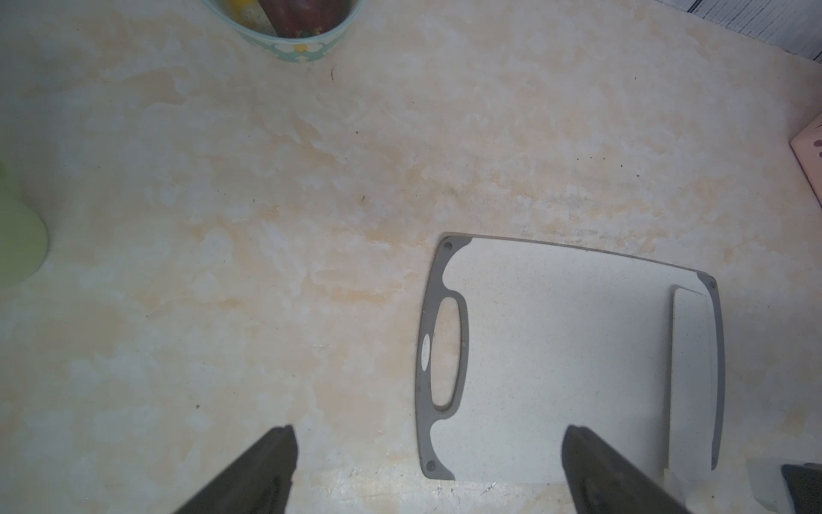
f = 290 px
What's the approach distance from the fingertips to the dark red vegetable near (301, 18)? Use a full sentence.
The approach-axis offset between the TCP and the dark red vegetable near (301, 18) is 185mm.
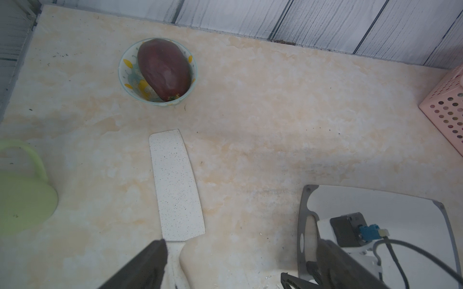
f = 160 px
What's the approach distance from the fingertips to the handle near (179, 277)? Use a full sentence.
The approach-axis offset between the TCP and the handle near (179, 277) is 73mm.
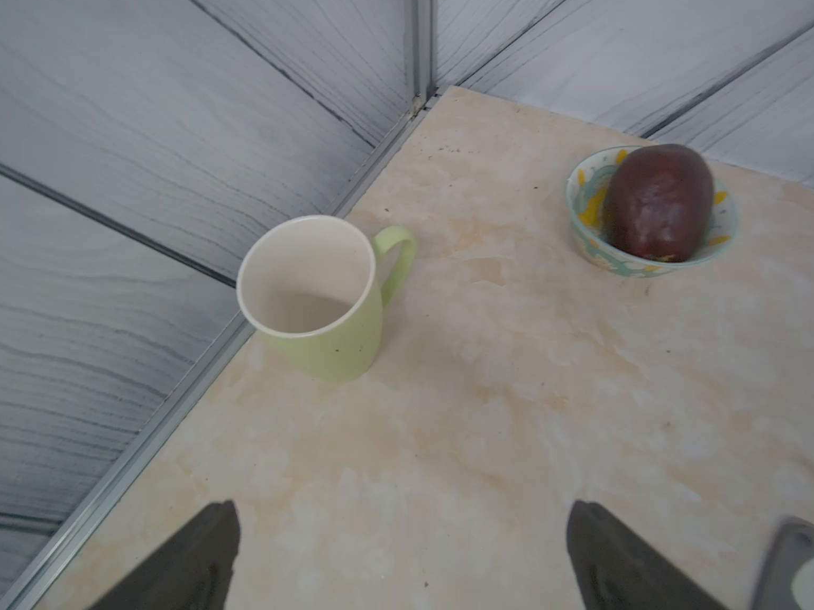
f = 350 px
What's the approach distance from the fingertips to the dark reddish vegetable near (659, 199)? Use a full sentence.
The approach-axis offset between the TCP and the dark reddish vegetable near (659, 199) is 192mm.
